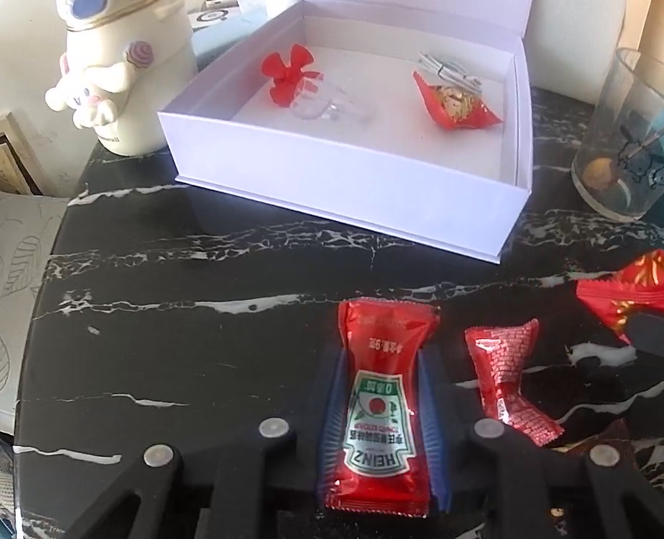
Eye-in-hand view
**hey which is further back, the spot at (533,67) or the spot at (277,404)
Answer in a sentence.**
The spot at (533,67) is farther.

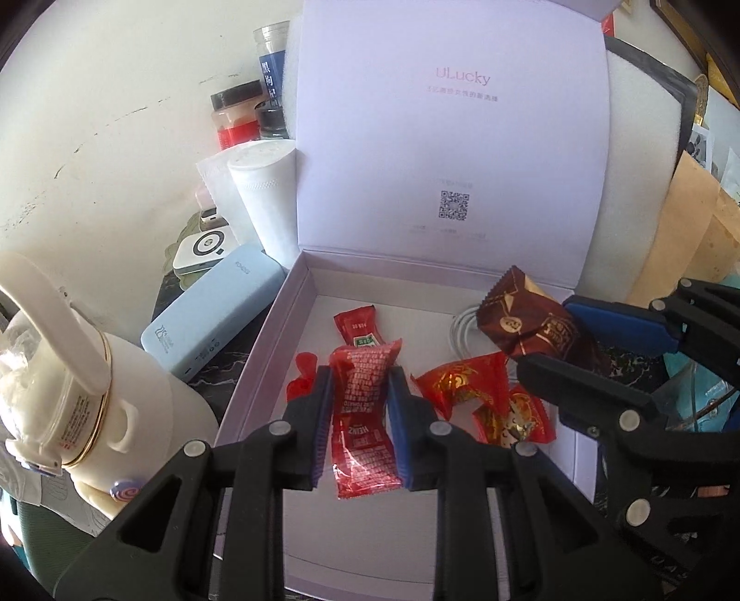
**hey which is further back, the spot at (273,407) or the spot at (349,387)
Answer in a sentence.**
The spot at (273,407) is farther.

